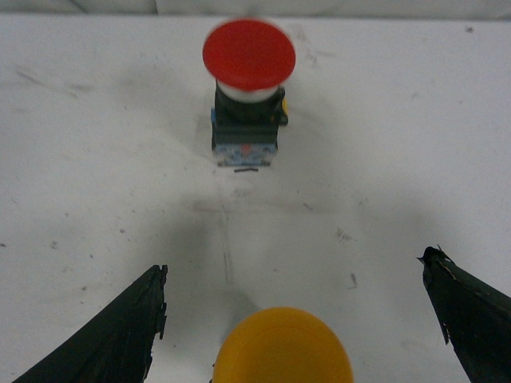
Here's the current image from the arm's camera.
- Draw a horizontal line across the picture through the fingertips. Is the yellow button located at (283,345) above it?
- No
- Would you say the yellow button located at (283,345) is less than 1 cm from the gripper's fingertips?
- No
